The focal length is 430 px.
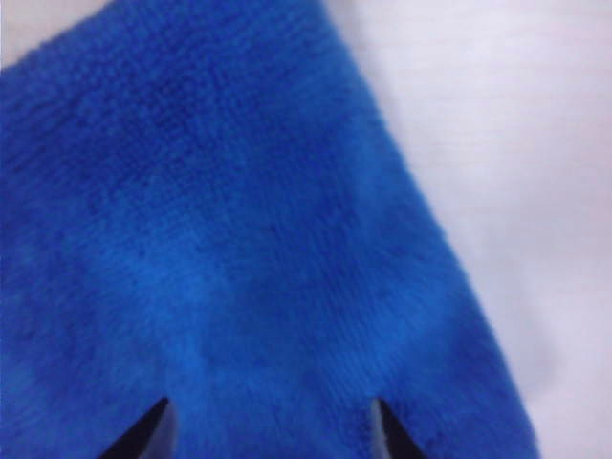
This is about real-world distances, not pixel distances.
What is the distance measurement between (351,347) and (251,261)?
0.118 ft

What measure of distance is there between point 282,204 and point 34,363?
8.0cm

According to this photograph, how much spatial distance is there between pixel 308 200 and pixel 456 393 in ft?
0.228

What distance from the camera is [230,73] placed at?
0.323ft

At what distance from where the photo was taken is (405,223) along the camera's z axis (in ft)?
0.373

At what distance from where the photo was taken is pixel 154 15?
0.093 meters

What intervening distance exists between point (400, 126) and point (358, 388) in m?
0.071

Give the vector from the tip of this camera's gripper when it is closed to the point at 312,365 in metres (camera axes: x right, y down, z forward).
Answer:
(0.009, 0.000, 0.026)

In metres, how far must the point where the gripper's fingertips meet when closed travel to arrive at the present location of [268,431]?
0.040

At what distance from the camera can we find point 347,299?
0.378 ft

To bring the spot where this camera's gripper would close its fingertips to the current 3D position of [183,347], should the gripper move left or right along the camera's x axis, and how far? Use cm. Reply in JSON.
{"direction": "left", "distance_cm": 2.8}

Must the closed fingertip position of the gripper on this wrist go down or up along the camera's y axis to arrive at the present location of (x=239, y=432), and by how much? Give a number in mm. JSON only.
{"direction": "down", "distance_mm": 22}

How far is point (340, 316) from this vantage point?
116 millimetres

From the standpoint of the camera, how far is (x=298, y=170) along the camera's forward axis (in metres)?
0.106

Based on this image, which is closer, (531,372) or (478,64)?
(478,64)

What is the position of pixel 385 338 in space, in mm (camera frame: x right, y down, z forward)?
(19, 29, 118)

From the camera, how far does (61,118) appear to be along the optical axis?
0.323ft

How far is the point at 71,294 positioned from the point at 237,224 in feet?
0.155

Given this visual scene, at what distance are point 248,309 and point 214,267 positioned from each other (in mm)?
15

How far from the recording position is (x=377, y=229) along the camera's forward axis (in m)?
0.112

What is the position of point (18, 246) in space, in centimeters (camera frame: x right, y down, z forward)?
(-7.3, 0.4, 10.8)

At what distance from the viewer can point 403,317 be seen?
117mm

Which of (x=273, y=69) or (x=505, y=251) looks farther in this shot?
(x=505, y=251)

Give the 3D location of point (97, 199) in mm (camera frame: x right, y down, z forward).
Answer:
(-53, -8, 107)
